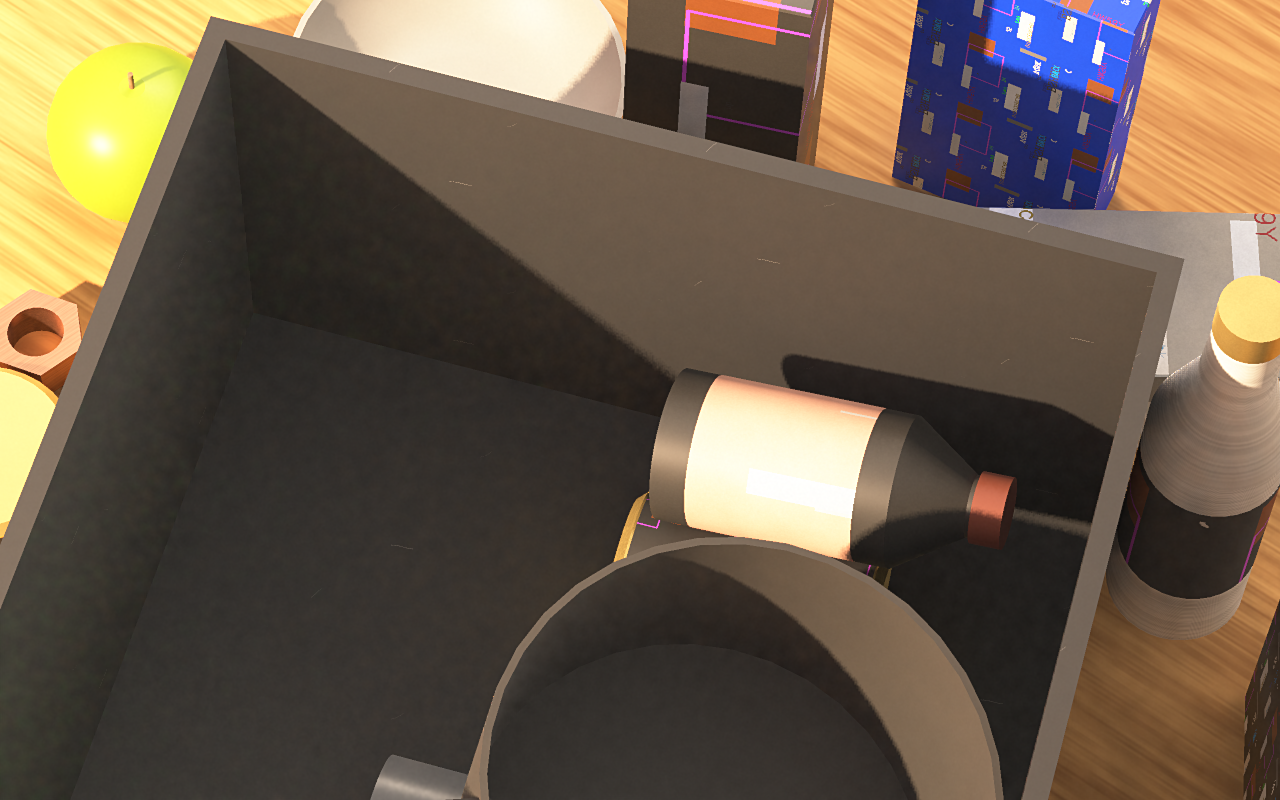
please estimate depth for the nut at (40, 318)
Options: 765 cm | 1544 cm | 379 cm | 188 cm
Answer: 188 cm
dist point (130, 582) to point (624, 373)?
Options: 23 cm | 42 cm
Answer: 23 cm
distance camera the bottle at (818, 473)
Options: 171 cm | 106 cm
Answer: 171 cm
